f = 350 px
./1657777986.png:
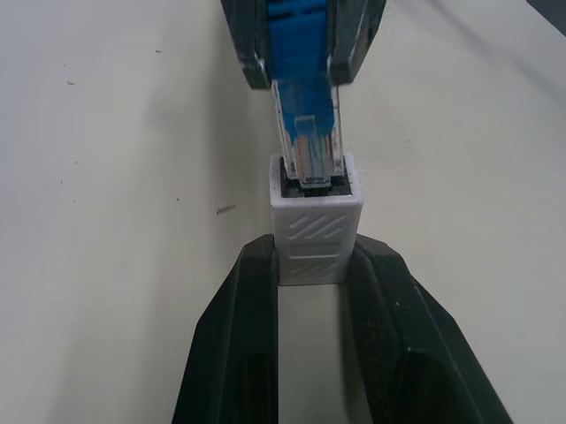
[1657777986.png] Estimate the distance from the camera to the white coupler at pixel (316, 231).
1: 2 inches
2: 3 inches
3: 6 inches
2
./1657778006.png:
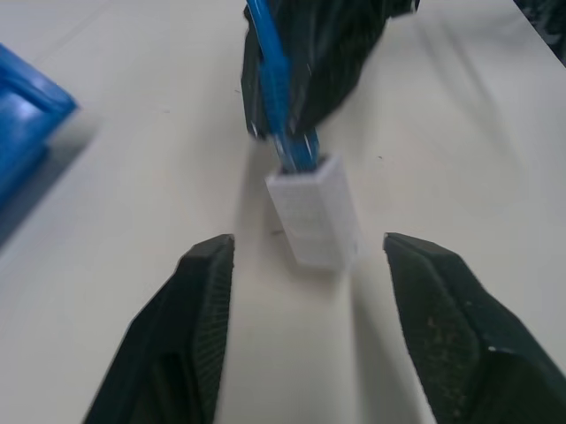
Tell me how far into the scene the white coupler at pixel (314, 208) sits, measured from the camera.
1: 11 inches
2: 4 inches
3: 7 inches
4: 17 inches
2
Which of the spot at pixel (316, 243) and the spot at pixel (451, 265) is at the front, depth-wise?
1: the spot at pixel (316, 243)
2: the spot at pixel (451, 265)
2
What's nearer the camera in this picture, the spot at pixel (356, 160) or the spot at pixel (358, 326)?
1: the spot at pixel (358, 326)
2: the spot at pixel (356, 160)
1
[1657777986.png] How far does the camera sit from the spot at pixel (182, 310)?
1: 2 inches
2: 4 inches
2
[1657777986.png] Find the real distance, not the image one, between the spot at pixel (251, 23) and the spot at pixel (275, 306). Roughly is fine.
2 inches.
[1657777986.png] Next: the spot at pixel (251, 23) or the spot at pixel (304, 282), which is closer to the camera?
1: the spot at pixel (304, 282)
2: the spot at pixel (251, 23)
2
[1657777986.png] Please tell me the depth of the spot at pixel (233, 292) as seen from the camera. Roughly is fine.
3 inches.
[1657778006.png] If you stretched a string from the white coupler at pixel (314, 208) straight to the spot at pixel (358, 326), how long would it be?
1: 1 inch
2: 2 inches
2
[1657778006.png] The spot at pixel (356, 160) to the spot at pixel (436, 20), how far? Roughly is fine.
7 inches.
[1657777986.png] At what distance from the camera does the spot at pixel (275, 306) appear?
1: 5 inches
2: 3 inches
2
